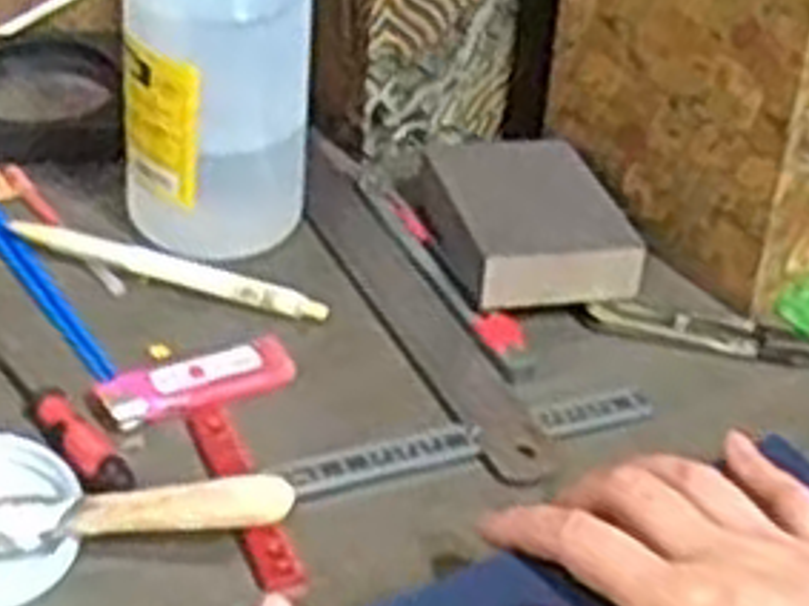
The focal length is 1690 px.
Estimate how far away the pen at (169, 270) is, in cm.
70.4
